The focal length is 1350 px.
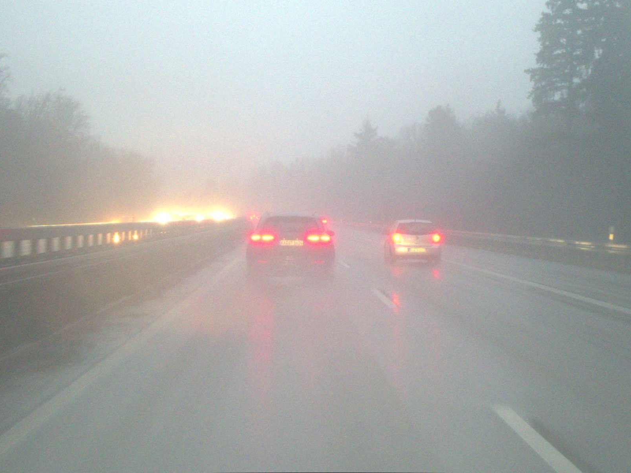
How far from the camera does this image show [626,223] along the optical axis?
41.8 m

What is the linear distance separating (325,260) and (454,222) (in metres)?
15.1

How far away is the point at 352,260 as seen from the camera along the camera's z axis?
89.1ft

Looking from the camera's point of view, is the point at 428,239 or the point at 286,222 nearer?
the point at 286,222

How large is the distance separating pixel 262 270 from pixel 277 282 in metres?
0.38

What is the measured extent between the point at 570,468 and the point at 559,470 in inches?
2.7

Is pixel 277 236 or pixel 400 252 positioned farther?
pixel 400 252

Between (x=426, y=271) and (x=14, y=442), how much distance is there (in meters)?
32.8

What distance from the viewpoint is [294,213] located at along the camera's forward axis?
88.8 ft

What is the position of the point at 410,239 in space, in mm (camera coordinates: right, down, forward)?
(2909, 89, 41465)

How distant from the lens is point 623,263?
137 feet

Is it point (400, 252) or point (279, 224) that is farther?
point (400, 252)

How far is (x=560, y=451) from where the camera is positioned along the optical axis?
28.9 feet

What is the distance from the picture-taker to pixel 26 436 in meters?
9.10

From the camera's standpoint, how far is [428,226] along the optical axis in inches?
1632

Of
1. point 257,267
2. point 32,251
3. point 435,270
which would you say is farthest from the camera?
point 435,270

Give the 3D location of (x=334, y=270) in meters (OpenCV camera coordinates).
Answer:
(0.38, 0.68, 26.96)

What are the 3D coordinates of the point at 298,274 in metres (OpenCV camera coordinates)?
(-0.34, 0.76, 26.97)

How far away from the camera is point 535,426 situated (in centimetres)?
969

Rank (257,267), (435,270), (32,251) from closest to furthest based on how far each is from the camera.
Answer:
(32,251) < (257,267) < (435,270)

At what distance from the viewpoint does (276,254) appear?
26957 millimetres

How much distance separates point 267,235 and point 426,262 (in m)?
15.0

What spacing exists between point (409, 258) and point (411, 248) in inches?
12.2
